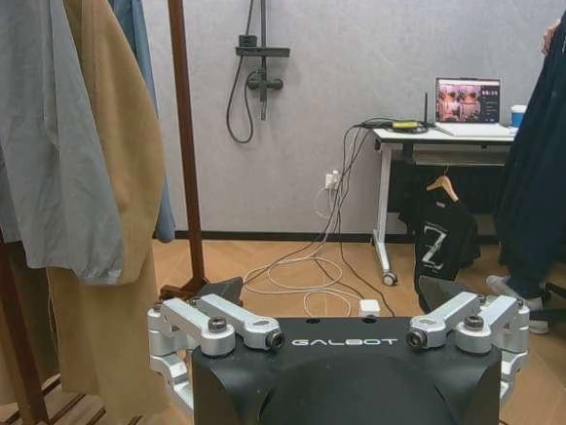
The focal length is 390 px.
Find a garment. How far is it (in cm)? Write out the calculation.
Pixel: (58, 206)
Opposite edges: (61, 0), (61, 266)
Size in pixels = 266 - 0 = 266 px
Physical size ≈ 50.4 cm
Depth = focal length * physical size / size in pixels = 390 * 50.4 / 266 = 73.9 cm
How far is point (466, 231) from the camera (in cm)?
168.8
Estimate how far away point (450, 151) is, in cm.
189.2
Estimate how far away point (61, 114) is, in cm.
67.2
